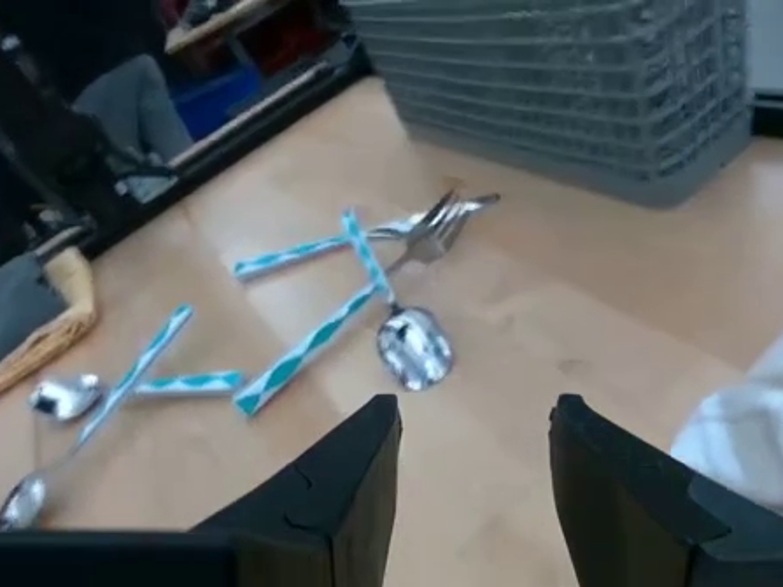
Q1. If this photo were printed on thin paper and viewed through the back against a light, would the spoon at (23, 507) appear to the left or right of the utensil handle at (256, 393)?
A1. right

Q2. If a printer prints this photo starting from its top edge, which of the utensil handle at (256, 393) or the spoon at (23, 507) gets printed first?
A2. the utensil handle

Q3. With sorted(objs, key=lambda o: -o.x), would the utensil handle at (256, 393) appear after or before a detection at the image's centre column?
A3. after

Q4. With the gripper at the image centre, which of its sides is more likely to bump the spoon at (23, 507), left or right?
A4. left

